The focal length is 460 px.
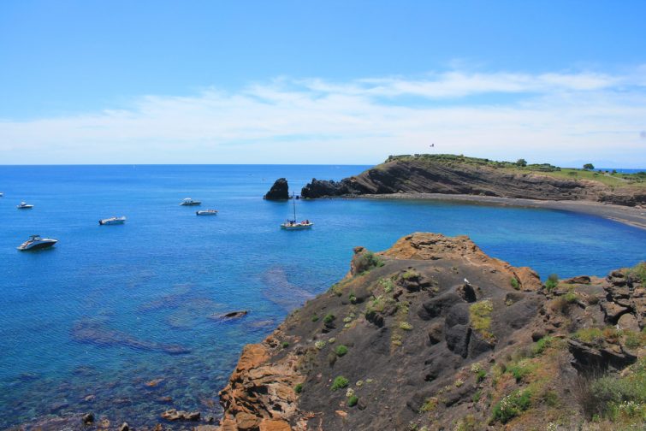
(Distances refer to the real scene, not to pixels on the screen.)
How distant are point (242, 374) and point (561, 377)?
61.6 feet

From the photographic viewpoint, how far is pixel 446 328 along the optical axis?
2467 centimetres

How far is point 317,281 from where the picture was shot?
58.6m

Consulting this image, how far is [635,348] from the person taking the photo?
55.7 feet

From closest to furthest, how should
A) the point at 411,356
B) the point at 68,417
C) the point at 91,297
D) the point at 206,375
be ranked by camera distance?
the point at 411,356, the point at 68,417, the point at 206,375, the point at 91,297

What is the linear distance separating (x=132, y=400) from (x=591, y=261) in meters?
63.4

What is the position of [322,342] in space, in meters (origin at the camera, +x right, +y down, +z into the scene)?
(-0.05, 8.11, 29.53)

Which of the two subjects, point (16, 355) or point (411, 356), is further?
point (16, 355)

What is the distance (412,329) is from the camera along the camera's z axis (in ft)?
87.5

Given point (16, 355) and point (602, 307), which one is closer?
point (602, 307)

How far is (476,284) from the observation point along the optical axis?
28844 mm

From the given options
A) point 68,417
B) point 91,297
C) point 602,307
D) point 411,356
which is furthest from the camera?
point 91,297

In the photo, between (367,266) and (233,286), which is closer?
(367,266)

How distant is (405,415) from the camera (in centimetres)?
2073

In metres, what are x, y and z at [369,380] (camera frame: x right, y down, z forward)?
(2.43, 8.71, 24.33)

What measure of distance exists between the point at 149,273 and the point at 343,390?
47042 millimetres

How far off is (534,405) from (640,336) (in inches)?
198

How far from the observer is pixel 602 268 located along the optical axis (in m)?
62.6

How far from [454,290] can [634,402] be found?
44.1 ft

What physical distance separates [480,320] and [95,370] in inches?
1144

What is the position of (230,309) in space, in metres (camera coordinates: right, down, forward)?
(-9.89, 10.03, 49.53)

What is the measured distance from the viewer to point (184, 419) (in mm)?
29516

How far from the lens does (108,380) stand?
112 feet
